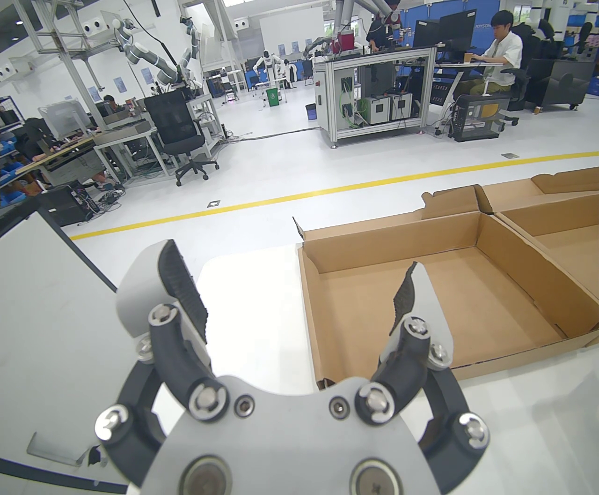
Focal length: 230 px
The distance from the camera to the surface at (160, 146) comes out to 3.1 m.
The distance from the camera to the surface at (217, 60) comes out to 5.2 m.
The distance from the camera to the surface at (328, 155) comes out to 2.7 m.
The distance from the camera to the surface at (278, 255) comes out to 0.5 m.
